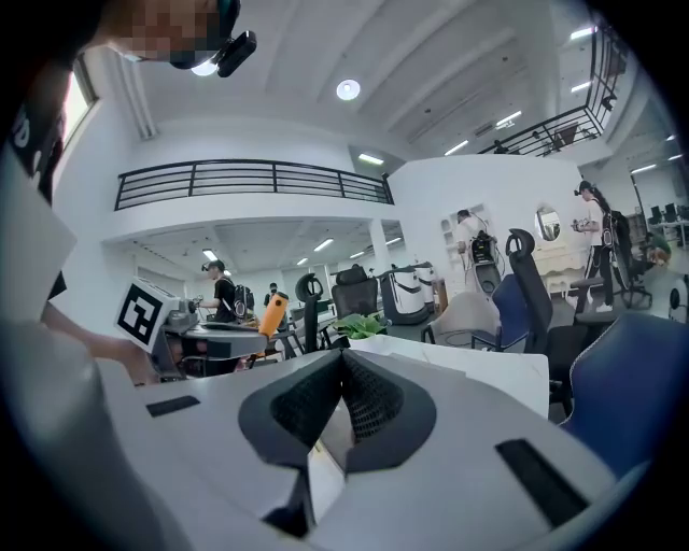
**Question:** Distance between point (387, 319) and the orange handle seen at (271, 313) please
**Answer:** About 3.16 m.

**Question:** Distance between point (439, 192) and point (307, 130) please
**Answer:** About 3.49 m.

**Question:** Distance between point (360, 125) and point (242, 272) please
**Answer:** About 6.45 m.

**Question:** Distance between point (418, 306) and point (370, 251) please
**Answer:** About 3.86 m.

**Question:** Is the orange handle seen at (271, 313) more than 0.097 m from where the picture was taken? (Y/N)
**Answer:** Y.

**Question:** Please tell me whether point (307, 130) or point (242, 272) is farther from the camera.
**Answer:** Point (242, 272).

